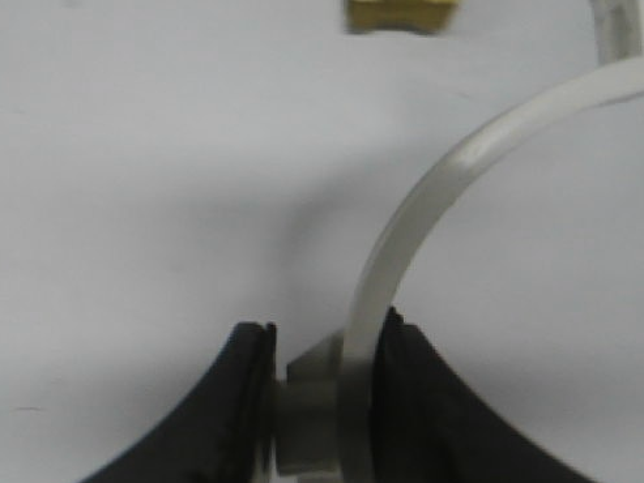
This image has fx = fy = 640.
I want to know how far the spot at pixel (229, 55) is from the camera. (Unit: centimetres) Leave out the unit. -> 21.5
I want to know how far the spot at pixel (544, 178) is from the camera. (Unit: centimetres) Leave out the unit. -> 22.7
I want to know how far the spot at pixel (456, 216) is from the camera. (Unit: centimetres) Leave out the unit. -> 22.3
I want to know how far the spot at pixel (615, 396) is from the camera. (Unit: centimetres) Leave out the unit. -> 22.9
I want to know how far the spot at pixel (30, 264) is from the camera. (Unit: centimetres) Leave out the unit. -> 20.6
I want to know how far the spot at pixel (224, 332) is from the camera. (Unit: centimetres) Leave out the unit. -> 21.3
